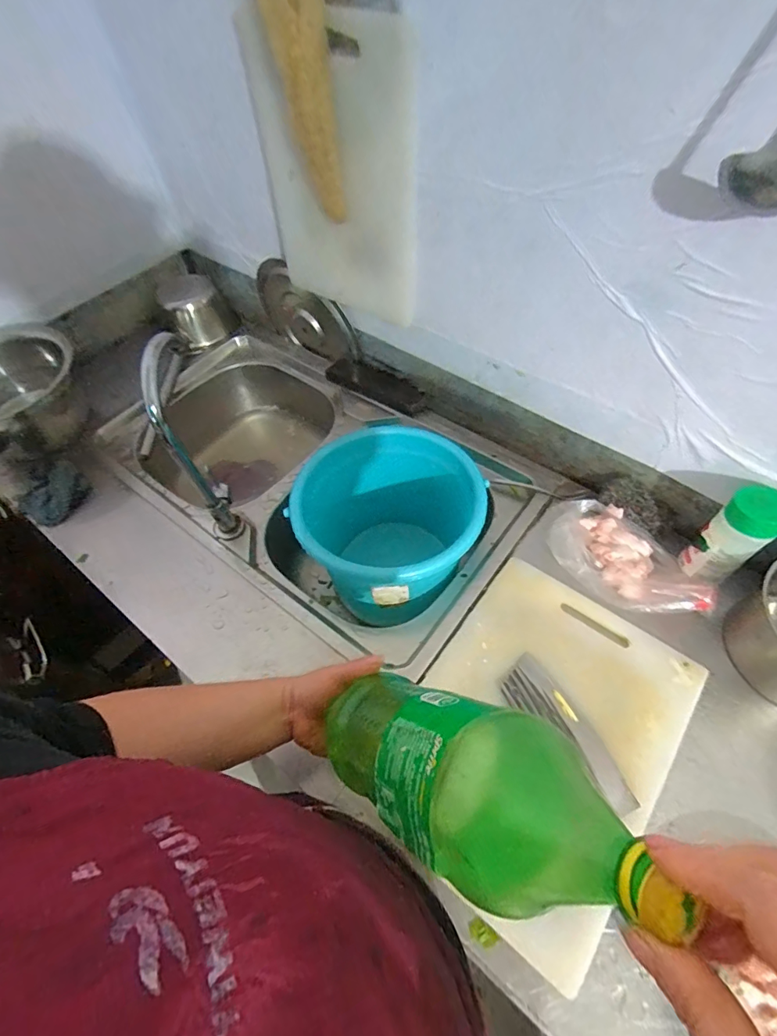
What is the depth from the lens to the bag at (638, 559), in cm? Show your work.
Opposite edges: (569, 503), (703, 612)
Real span parallel to the image plane ≈ 24.2 cm
Span in the image = √((703 - 569)² + (612 - 503)²) = 173 px
Focal length ≈ 470 px
Distance from the camera = focal length × real span / span in the image = 470 × 24.2 / 173 = 65.7 cm
